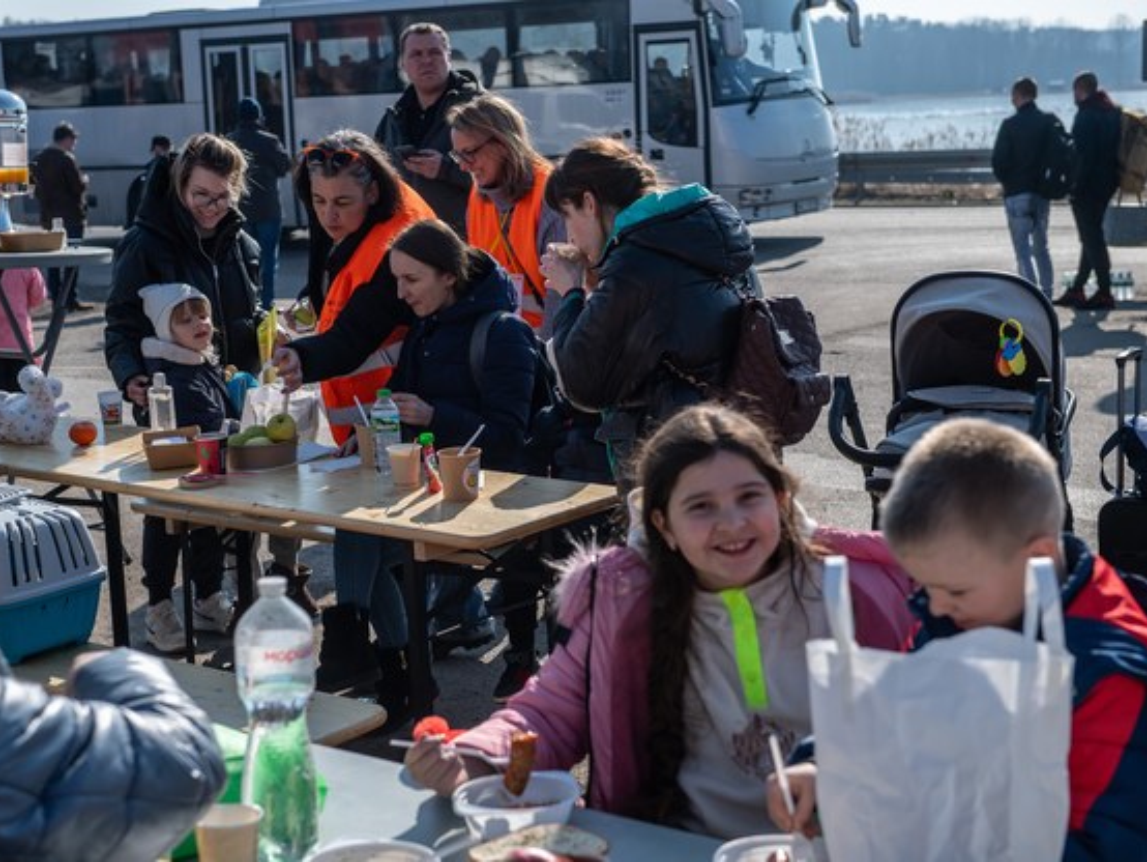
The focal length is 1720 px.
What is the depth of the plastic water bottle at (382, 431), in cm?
527.7
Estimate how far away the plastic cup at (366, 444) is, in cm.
543.2
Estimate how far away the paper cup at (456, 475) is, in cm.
489.8
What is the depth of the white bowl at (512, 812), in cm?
264.3
